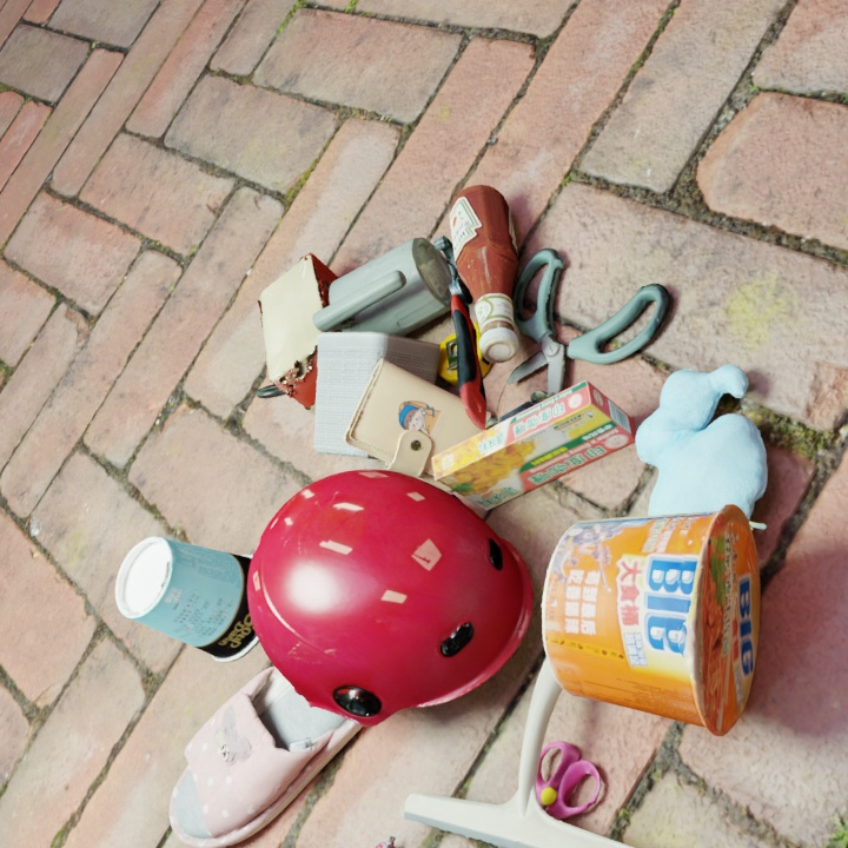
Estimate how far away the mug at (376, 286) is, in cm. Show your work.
Edges: (317, 329), (447, 260)
Physical span ~ 14.5 cm
Span in pixels = sqrt((447 - 317)**2 + (329 - 260)**2) = 147 px
Focal length ~ 1080 px
Distance from the camera = focal length * physical span / span in pixels = 1080 * 14.5 / 147 = 106.5 cm
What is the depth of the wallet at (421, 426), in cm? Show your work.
Edges: (371, 377), (479, 433)
Physical span ~ 10.9 cm
Span in pixels = sqrt((479 - 371)**2 + (433 - 377)**2) = 122 px
Distance from the camera = focal length * physical span / span in pixels = 1080 * 10.9 / 122 = 96.5 cm
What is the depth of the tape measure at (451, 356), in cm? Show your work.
Edges: (438, 367), (491, 367)
Physical span ~ 5.1 cm
Span in pixels = 491 - 438 = 53 px
Distance from the camera = focal length * physical span / span in pixels = 1080 * 5.1 / 53 = 103.9 cm
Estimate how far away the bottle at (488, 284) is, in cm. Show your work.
Edges: (469, 186), (508, 361)
Physical span ~ 16.8 cm
Span in pixels = sqrt((508 - 469)**2 + (361 - 186)**2) = 179 px
Distance from the camera = focal length * physical span / span in pixels = 1080 * 16.8 / 179 = 101.4 cm
